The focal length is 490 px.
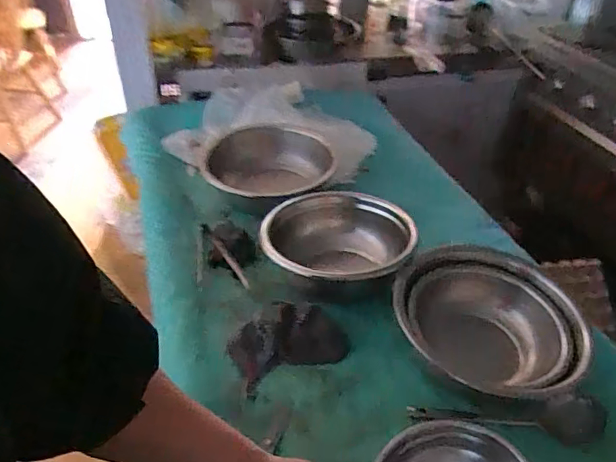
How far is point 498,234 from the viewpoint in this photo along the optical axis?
5.071ft

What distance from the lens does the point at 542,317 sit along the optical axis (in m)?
0.90

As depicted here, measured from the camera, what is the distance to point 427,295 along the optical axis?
3.314 feet

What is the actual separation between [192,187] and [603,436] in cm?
116.9

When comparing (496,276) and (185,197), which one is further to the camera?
(185,197)

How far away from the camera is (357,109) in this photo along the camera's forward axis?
5.849 ft

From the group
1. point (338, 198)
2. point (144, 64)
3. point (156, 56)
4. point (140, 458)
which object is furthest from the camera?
point (156, 56)

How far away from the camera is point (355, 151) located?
5.121 ft

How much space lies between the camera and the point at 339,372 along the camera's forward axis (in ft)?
2.88

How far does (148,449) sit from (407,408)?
0.49 meters

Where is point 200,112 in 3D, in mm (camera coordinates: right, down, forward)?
(-376, -419, 1767)

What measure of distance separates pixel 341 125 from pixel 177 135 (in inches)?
21.26

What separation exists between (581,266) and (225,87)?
1413mm

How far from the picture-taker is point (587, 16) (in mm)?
1500

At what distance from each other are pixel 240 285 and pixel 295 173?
0.46m

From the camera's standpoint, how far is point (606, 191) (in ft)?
5.62

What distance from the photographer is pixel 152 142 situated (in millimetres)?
1649

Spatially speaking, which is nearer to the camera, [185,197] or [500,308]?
[500,308]

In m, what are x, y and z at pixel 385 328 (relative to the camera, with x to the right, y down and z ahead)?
(0.142, 0.178, 0.894)

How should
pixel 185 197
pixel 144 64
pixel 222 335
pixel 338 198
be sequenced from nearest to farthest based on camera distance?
pixel 222 335, pixel 338 198, pixel 185 197, pixel 144 64

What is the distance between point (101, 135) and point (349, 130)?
133.0 centimetres

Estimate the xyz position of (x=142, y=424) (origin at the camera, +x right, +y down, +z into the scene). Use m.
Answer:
(-0.151, 0.177, 0.458)

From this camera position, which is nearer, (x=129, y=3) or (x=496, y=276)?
(x=496, y=276)
